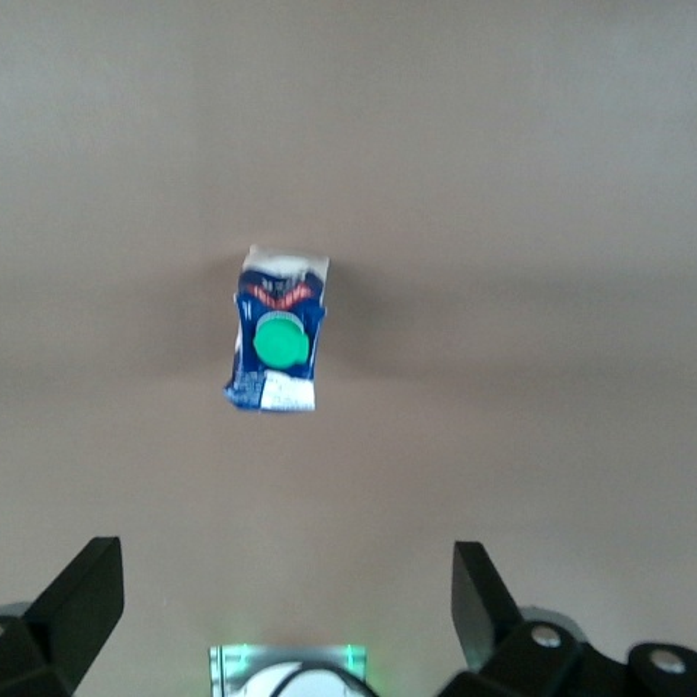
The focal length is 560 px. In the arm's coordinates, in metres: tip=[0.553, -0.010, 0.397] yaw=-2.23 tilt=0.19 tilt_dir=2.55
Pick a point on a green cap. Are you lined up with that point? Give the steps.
Green cap: pixel (283, 344)
Spot straight below the gripper: (305, 348)
Gap right in the image ≈ -0.013 m
Gap up in the image ≈ 0.002 m
Image right, in the arm's axes = (cos(yaw), sin(yaw)) = (cos(-2.23), sin(-2.23)) = (-0.612, -0.790)
Image up, in the arm's axes = (-sin(yaw), cos(yaw)) = (0.790, -0.612)
Move = gap right × image right + gap up × image up = -0.013 × (-0.612, -0.790) + 0.002 × (0.790, -0.612) = (0.010, 0.009) m
Goal = tip + move = (0.553, -0.010) + (0.010, 0.009) = (0.563, -0.001) m
Distance to move = √(0.010² + 0.009²) = 0.013 m
Lined up (within 0.02 m)? 0.013 < 0.02, so yes
